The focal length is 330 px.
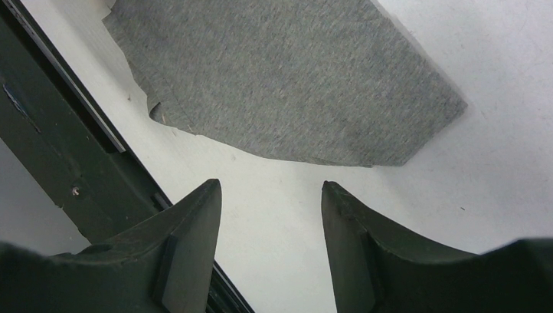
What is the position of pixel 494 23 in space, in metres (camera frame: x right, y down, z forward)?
(0.114, -0.069, 0.170)

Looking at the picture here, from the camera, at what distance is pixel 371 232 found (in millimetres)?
87

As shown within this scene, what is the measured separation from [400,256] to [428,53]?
0.515ft

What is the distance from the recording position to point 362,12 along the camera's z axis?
19.0 centimetres

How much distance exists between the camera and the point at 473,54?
0.587 feet

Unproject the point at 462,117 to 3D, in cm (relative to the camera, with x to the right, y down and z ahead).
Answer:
(11.0, -2.3, 19.4)

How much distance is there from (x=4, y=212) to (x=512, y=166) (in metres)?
0.58

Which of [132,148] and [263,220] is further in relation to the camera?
[132,148]

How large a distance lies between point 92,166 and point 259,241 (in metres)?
0.19

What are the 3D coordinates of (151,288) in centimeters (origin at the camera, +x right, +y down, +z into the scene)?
(-2.5, 2.6, 6.6)

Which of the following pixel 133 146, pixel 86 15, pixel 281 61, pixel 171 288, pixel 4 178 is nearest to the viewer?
pixel 171 288

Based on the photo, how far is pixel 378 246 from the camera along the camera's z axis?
0.08m

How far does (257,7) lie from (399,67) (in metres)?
0.10

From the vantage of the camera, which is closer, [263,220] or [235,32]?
[235,32]

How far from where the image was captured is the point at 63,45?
0.945 feet

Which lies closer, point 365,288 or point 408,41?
point 365,288

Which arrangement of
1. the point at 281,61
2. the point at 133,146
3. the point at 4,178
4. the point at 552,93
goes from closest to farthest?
the point at 552,93
the point at 281,61
the point at 133,146
the point at 4,178

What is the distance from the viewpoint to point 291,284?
30.5 centimetres

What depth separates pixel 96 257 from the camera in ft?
0.22

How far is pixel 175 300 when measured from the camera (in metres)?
0.08

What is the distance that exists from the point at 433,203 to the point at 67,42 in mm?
323

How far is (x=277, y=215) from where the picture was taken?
0.28 m

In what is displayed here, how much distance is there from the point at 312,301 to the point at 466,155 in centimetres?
18.7
